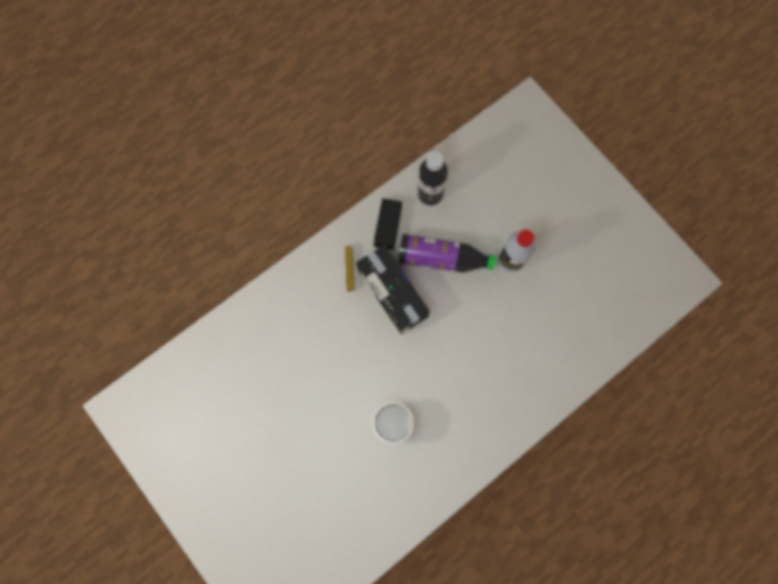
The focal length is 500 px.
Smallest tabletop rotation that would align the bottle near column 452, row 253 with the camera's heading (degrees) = 77
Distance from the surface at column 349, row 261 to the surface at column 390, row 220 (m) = 0.116
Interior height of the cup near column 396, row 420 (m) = 0.053
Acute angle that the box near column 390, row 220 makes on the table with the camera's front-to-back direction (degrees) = 15
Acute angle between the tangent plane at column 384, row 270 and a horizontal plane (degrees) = 0
